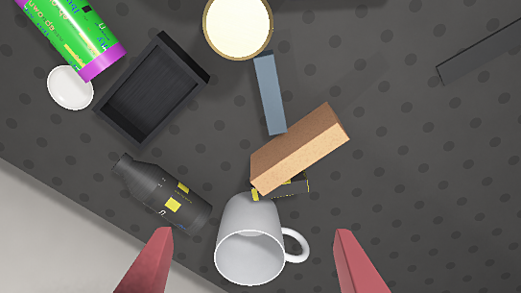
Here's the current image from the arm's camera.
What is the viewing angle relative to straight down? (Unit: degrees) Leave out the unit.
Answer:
24
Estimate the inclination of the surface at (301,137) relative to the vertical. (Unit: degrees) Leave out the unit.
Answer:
0
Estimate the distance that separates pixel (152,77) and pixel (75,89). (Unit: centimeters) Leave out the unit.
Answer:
10.6
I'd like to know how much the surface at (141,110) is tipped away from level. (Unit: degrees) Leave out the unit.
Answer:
0
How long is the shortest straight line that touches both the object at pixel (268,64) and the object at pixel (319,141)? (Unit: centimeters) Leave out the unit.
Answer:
0.6
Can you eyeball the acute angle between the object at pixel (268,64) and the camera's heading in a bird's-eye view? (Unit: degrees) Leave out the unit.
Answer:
10
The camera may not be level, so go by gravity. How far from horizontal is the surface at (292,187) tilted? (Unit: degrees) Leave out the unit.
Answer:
2
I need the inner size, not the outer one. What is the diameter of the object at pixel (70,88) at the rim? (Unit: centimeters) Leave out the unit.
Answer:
5.5
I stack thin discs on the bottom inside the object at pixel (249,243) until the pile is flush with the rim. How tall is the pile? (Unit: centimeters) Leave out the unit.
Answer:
10.1
